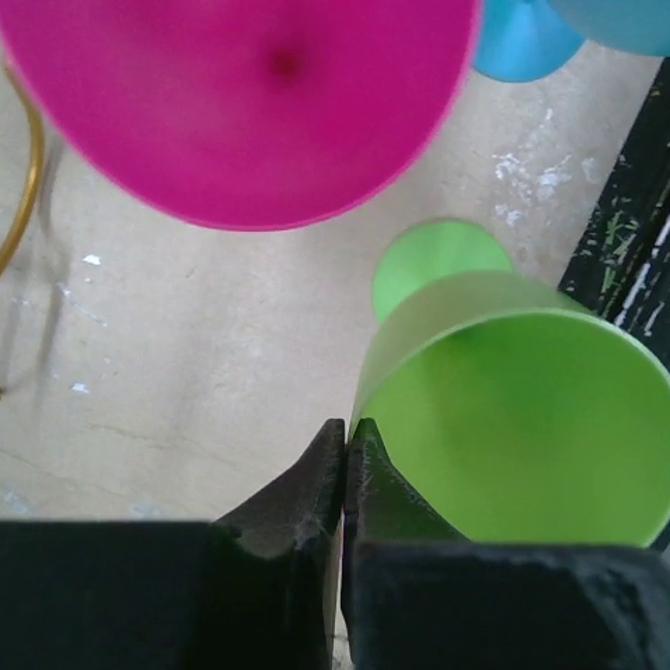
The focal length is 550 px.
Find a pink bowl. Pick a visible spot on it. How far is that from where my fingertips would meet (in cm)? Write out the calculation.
Where the fingertips would meet: at (352, 431), depth ≈ 14.8 cm
Pink bowl: at (246, 115), depth ≈ 16.2 cm
Forward = object depth - fingertip depth = 16.2 - 14.8 = 1.4 cm
Right of the fingertips ≈ -3.3 cm
Down from the fingertips ≈ -9.2 cm
Straight-line distance = √(forward² + right² + down²) = √(1.4² + (-3.3)² + (-9.2)²) = 9.9 cm
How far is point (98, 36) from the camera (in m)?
0.114
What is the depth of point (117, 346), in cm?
28.1
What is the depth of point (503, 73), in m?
0.249
